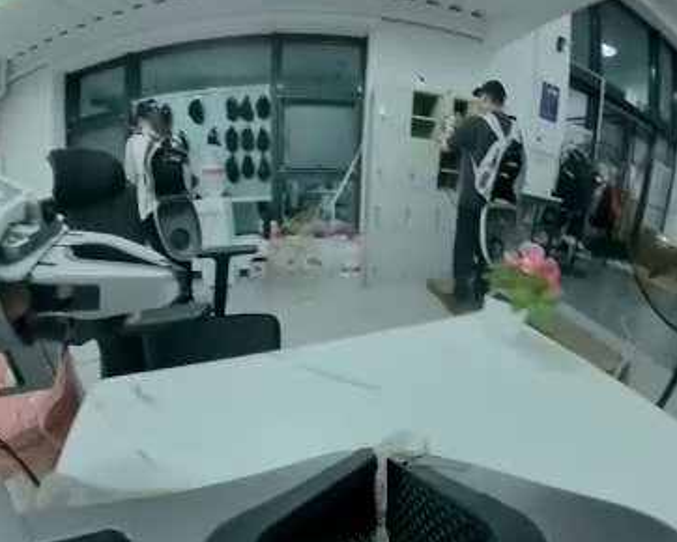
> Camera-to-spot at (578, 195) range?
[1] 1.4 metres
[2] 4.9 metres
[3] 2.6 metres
3
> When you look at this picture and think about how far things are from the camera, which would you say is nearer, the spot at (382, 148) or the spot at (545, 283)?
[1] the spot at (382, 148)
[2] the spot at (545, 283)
2
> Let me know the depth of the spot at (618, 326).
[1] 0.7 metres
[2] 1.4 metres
2
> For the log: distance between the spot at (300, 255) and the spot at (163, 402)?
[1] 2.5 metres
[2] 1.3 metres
1
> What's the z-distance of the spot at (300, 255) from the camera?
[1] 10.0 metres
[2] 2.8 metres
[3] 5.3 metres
2
